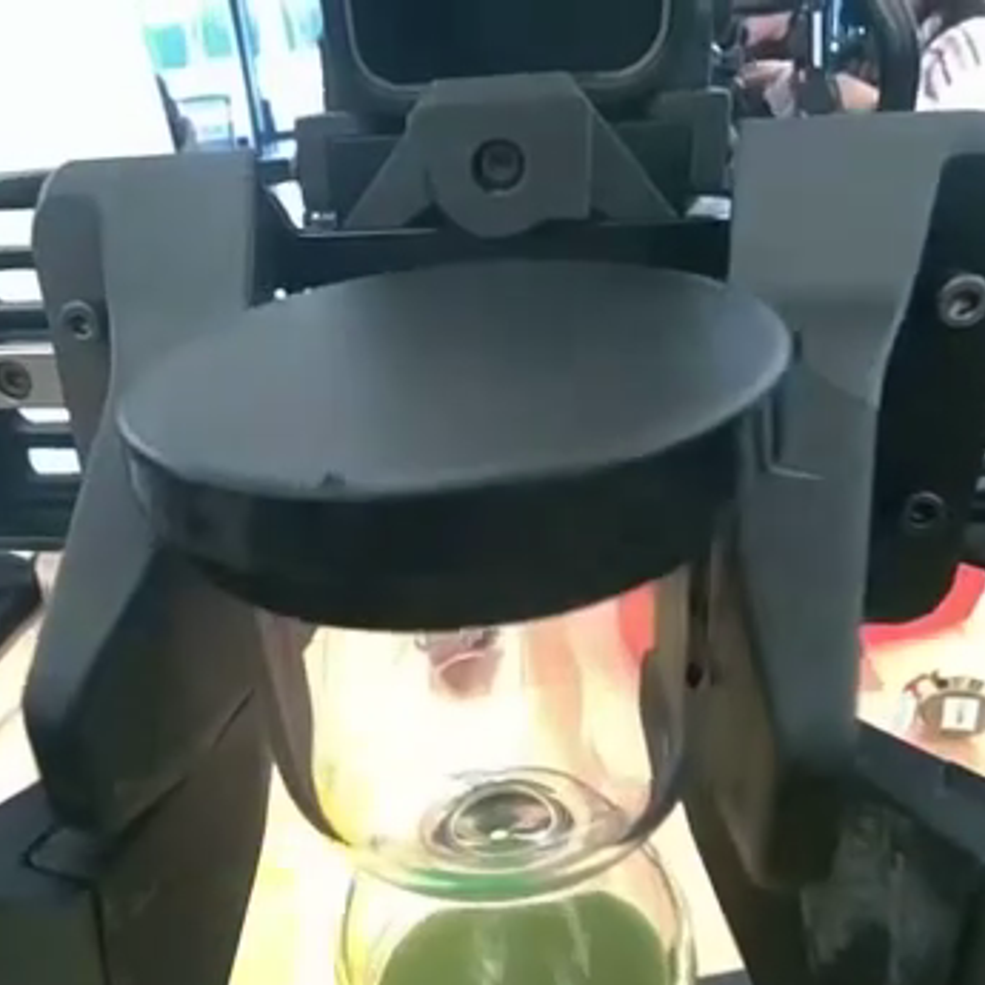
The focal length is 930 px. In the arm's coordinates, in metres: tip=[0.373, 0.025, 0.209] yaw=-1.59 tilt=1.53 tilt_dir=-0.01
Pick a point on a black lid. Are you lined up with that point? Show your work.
Black lid: pixel (449, 429)
Spot straight below the gripper: (482, 684)
Error right in the picture ~ -0.001 m
Error up in the picture ~ -0.032 m (measured in the arm's xy plane; from this camera angle, the point appears above the landing spot)
Picture right, in the arm's axes = (cos(yaw), sin(yaw)) = (cos(-1.59), sin(-1.59)) = (-0.019, -1.000)
Picture up, in the arm's axes = (-sin(yaw), cos(yaw)) = (1.000, -0.019)
Move = error right * picture right + error up * picture up = -0.001 * (-0.019, -1.000) + (-0.032) * (1.000, -0.019) = (-0.032, 0.002) m
Goal = tip + move = (0.373, 0.025) + (-0.032, 0.002) = (0.341, 0.027) m
Distance to move = sqrt((-0.032)**2 + 0.002**2) = 0.032 m
Lined up (within 0.02 m)? 0.032 >= 0.02, so no
